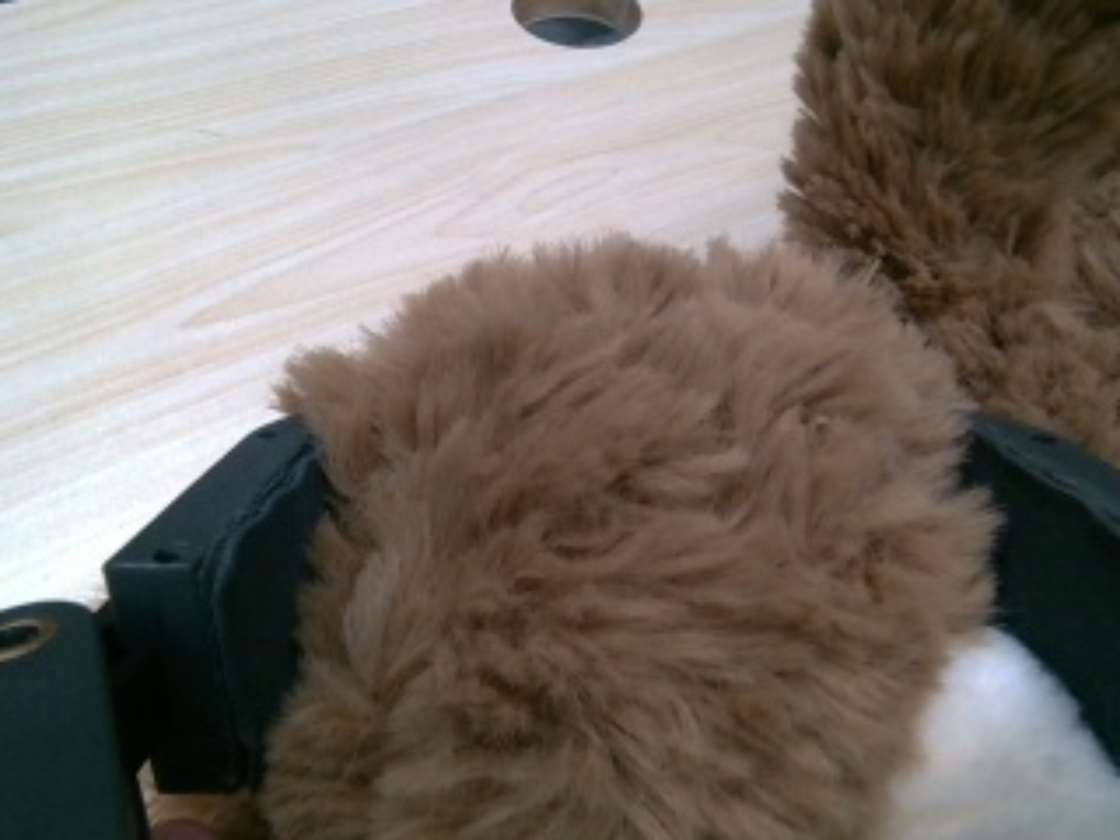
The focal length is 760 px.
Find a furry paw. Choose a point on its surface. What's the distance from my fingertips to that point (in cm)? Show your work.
Where the fingertips would meet: at (642, 470), depth ≈ 11.4 cm
Furry paw: at (624, 526), depth ≈ 8.0 cm
Ahead = object depth − fingertip depth = 8.0 − 11.4 = -3.4 cm
Right of the fingertips ≈ -0.5 cm
Down from the fingertips ≈ 0.4 cm
Total distance = √(ahead² + right² + down²) = √((-3.4)² + (-0.5)² + 0.4²) = 3.5 cm
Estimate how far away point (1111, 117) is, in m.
0.097
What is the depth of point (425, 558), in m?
0.080
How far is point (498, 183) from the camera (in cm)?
23.6
